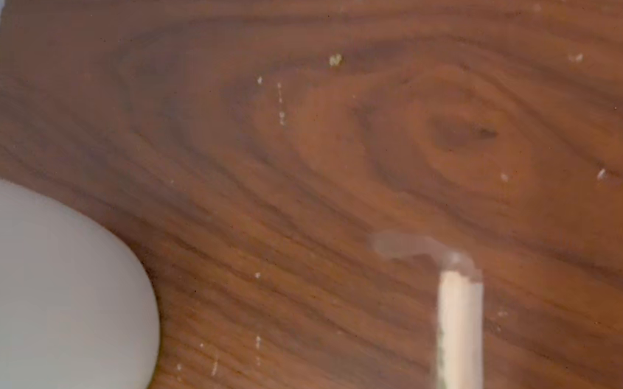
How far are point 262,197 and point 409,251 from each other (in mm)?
51

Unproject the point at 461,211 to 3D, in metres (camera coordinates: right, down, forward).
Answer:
(0.040, 0.004, 0.129)

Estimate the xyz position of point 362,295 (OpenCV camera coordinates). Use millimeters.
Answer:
(15, 28, 142)

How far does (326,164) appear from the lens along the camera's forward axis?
0.153 m

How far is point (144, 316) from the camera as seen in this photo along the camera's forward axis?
17.4cm

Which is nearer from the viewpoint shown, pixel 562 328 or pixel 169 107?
pixel 562 328

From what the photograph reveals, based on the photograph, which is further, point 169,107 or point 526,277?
point 169,107

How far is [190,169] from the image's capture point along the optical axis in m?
0.180

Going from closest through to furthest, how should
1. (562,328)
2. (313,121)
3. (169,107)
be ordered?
(562,328)
(313,121)
(169,107)

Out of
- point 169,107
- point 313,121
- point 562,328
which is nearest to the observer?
point 562,328

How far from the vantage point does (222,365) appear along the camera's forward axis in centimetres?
16.8

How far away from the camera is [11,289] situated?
13.9 cm

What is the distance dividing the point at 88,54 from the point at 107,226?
56mm

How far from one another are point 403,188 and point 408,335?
0.039 metres

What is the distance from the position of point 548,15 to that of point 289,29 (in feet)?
0.252

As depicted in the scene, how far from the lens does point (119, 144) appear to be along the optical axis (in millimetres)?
197

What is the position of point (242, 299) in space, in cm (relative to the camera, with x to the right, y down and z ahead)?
(-2.0, 3.2, 16.5)

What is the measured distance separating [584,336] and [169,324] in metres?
0.133

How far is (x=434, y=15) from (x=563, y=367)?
94mm

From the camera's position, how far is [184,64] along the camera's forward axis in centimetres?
18.5

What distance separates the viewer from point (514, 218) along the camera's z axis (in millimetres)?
120

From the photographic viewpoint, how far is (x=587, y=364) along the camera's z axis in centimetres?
10.7
